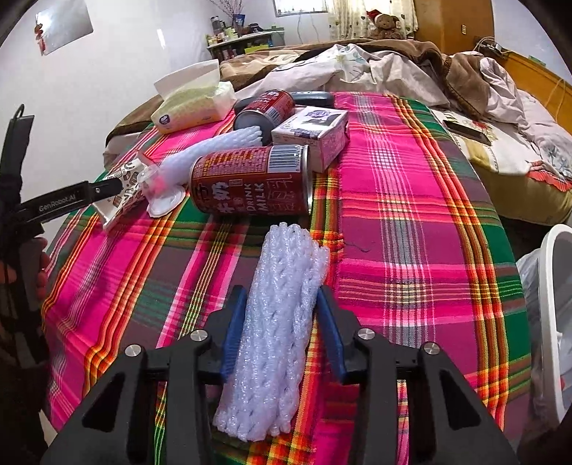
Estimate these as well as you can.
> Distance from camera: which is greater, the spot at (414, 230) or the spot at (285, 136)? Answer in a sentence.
The spot at (285, 136) is further.
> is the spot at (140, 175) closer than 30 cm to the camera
Yep.
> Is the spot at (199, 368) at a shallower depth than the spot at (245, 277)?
Yep.
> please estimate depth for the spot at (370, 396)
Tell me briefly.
Depth: 4.7 cm.
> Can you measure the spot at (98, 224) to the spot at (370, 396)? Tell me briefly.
Roughly 31.3 cm in a straight line.
